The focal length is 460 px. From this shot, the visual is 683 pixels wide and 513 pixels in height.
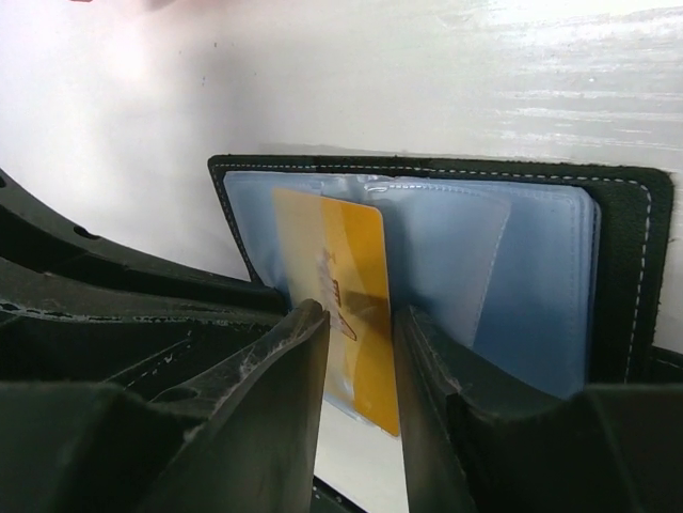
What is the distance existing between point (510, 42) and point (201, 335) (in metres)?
0.130

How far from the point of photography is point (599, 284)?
104 millimetres

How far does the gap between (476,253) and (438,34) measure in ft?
0.190

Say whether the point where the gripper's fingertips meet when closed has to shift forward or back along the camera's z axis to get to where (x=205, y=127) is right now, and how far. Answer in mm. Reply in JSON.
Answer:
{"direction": "forward", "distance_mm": 59}

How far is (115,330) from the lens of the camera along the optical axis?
0.151m

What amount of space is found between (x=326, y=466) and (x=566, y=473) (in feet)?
0.712

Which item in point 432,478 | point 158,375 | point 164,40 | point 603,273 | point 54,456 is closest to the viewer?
point 54,456

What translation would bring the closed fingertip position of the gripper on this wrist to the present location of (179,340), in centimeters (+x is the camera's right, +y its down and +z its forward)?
(-6.1, 1.1, 1.1)

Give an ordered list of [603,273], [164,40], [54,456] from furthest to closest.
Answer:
1. [164,40]
2. [603,273]
3. [54,456]

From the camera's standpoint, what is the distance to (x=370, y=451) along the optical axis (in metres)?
0.198

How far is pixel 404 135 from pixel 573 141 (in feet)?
0.157

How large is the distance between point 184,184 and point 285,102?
0.317 feet

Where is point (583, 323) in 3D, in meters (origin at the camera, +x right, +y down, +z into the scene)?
(0.058, 0.016, 0.107)

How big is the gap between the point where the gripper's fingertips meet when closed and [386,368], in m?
0.025

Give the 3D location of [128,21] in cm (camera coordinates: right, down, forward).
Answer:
(-10.3, -11.3, 22.6)

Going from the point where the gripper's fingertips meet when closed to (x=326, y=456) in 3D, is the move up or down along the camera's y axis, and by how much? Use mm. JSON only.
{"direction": "down", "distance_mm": 81}

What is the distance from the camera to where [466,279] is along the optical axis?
0.127 m

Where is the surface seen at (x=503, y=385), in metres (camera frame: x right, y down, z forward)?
(0.028, 0.022, 0.077)

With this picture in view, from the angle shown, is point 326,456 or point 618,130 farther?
point 326,456

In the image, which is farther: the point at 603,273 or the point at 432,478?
the point at 603,273

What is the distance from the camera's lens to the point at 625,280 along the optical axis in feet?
0.327

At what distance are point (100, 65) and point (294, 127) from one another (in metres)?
0.164

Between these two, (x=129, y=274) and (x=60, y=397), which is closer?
(x=60, y=397)

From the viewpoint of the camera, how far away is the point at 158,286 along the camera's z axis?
0.564ft

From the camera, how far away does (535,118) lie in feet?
0.347

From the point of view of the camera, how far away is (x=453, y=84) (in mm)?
118

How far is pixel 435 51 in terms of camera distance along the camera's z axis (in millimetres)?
118
